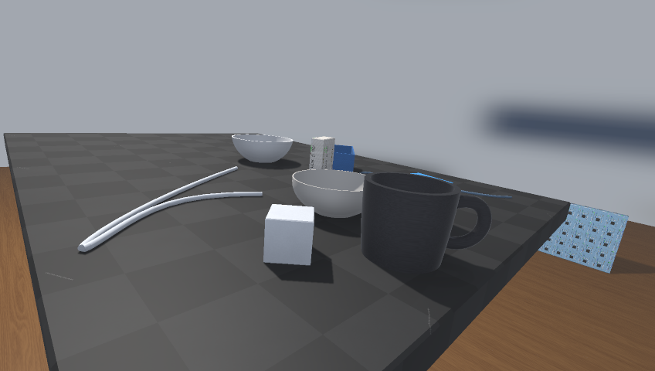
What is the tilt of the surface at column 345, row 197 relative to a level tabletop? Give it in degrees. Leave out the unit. 83
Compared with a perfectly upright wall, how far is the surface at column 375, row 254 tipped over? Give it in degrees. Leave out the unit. 6
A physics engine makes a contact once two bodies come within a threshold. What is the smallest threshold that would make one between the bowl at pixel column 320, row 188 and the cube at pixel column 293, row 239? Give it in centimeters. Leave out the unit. 5
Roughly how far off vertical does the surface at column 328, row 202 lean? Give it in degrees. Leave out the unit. 20
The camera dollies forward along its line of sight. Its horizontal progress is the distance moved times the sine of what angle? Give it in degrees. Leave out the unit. 76
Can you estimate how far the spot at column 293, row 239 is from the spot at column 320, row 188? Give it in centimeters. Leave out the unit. 8
